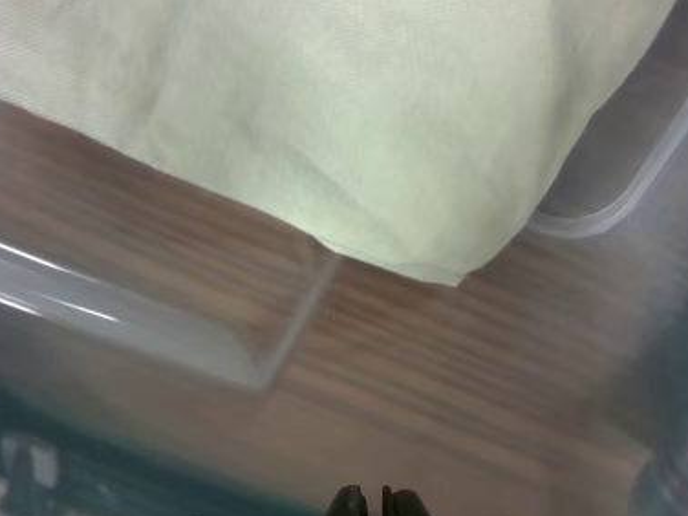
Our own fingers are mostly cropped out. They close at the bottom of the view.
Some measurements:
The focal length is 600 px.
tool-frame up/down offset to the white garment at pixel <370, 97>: up 6 centimeters
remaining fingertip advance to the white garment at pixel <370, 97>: 4 centimeters
